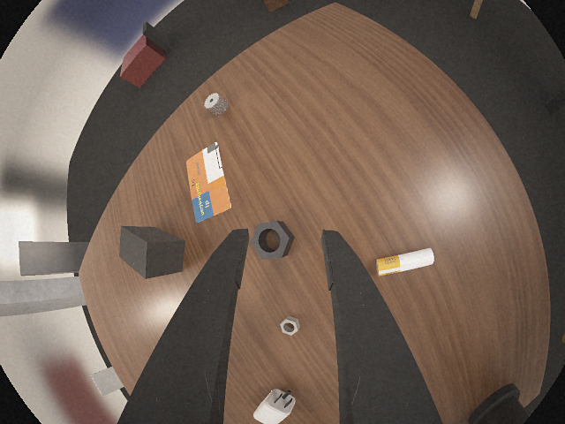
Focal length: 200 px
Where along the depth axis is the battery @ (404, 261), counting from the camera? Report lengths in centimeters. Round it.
14 centimeters
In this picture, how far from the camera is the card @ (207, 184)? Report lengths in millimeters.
220 millimeters
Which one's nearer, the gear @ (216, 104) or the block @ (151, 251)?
the block
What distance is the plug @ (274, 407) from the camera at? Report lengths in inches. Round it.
6 inches
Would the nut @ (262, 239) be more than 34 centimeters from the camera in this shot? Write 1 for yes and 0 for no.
0
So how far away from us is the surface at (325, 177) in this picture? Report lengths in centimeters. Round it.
18 centimeters
